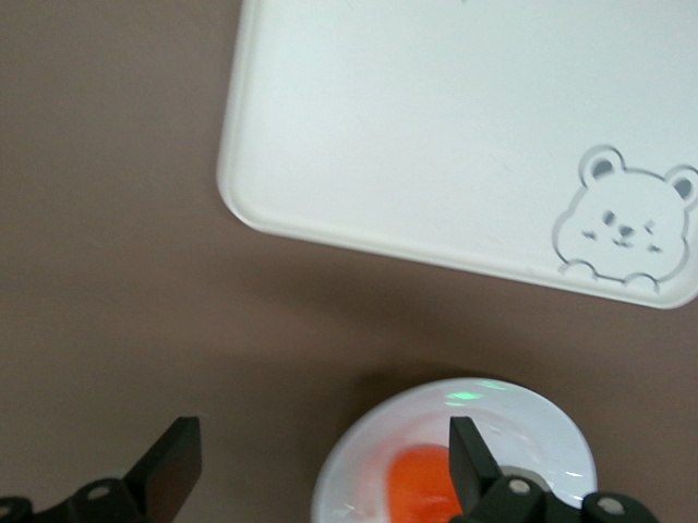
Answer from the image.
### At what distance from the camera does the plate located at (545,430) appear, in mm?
It's about 324mm away.

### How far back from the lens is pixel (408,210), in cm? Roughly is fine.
I'd say 31cm.

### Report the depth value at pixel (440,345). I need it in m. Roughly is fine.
It's roughly 0.33m from the lens.

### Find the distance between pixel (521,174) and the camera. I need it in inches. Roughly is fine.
Depth: 12in.

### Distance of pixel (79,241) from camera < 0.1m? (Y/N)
N

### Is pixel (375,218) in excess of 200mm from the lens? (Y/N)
Y

